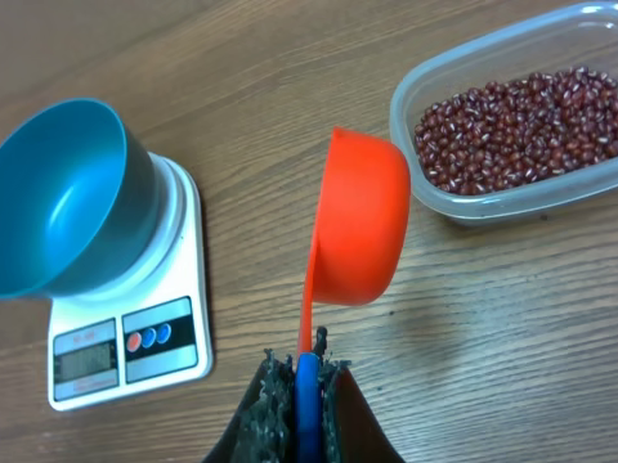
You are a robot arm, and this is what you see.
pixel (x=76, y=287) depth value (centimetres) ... 30.2
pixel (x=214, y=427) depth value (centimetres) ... 30.8
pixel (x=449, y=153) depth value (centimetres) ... 27.2
